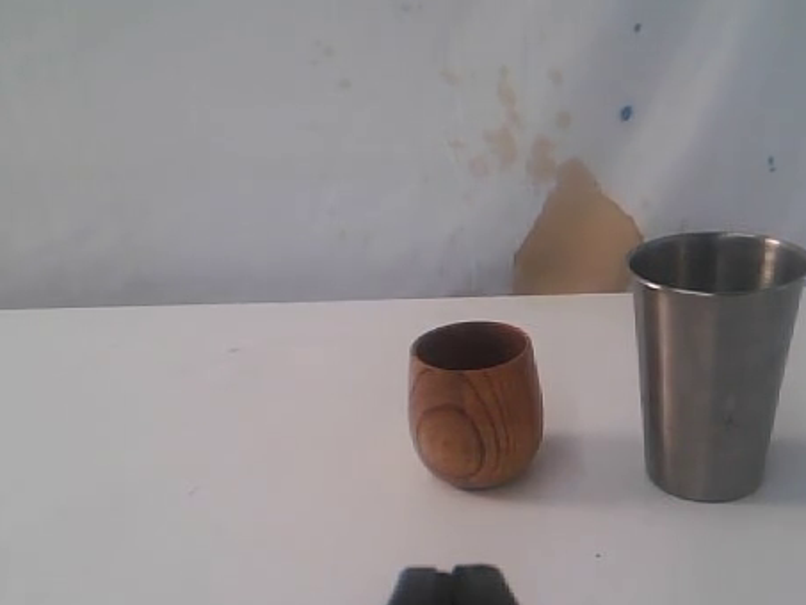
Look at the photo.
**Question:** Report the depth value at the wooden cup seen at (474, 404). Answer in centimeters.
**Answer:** 42.9 centimeters

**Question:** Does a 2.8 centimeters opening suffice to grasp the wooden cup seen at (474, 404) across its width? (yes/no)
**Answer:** No

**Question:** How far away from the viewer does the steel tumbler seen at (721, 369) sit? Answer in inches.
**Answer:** 15.6 inches

